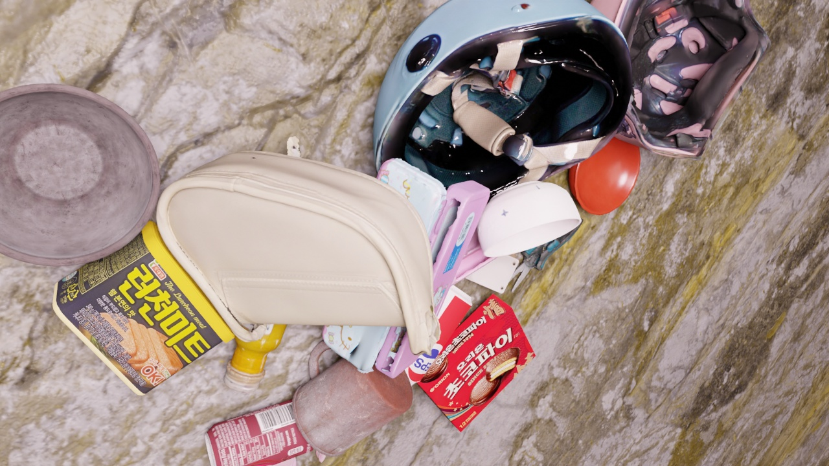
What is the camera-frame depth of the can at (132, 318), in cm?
55.9
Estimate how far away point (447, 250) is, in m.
0.55
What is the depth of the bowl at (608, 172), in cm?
82.2
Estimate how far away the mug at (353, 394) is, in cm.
67.0
